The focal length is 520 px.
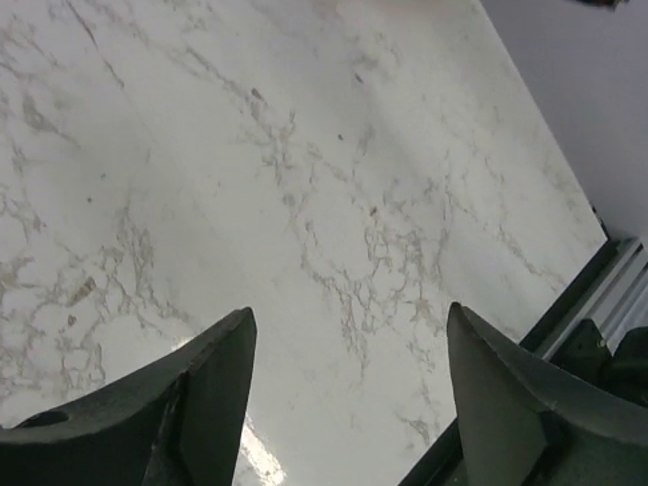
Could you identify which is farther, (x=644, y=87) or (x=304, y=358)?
(x=644, y=87)

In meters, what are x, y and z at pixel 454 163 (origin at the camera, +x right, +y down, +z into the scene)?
(0.156, -0.095, 0.618)

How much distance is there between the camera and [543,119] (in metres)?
0.732

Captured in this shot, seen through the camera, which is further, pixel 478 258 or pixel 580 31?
pixel 580 31

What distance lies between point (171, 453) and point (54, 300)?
0.345m

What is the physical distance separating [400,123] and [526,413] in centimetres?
53.9

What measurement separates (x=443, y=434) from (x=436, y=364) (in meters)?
0.071

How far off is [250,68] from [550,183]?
439 mm

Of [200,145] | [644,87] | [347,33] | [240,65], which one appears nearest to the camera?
[200,145]

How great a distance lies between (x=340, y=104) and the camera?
553 mm

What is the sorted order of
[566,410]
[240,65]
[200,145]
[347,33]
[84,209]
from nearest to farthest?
[566,410] < [84,209] < [200,145] < [240,65] < [347,33]

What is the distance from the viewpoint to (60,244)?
0.393m

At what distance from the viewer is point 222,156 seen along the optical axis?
1.550 feet

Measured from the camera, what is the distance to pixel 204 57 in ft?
1.599

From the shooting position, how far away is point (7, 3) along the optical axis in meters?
0.414

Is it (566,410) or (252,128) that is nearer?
(566,410)

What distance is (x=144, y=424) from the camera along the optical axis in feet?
0.240

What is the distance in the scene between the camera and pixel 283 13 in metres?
0.543

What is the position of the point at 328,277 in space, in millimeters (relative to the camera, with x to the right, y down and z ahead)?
(5, 33, 497)

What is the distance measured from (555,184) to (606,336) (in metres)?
0.220

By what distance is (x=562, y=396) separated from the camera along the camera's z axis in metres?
0.083

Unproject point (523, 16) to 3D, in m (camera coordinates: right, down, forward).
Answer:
(0.289, -0.328, 0.742)
